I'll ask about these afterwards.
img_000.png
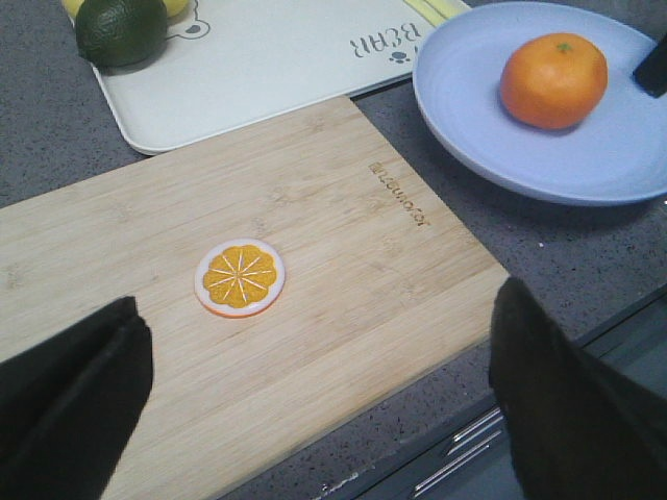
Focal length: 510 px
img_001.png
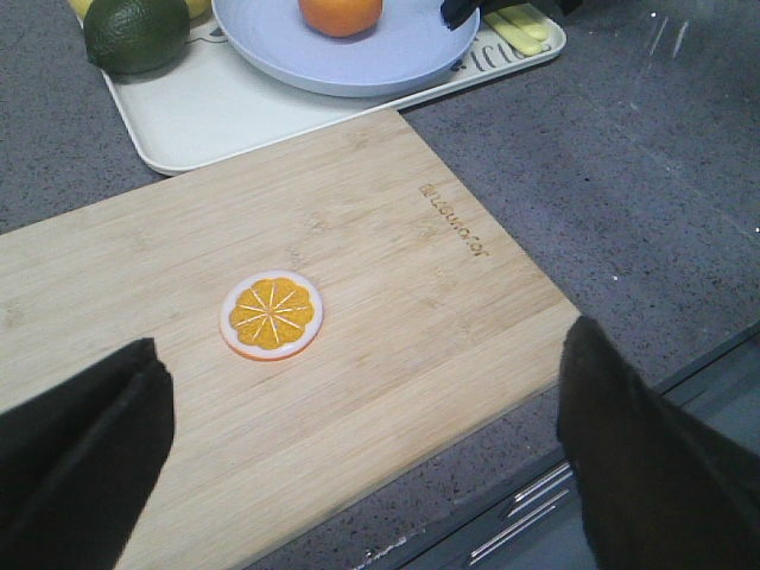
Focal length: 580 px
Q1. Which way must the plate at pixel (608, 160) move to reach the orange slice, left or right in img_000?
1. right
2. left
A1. 2

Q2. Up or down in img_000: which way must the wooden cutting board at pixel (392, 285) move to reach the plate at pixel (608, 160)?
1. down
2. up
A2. 2

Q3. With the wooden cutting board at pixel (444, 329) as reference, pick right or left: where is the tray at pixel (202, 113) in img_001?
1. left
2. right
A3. 1

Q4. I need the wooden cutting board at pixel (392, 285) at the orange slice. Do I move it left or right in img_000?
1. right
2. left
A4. 2

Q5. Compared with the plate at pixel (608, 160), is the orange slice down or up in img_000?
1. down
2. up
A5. 1

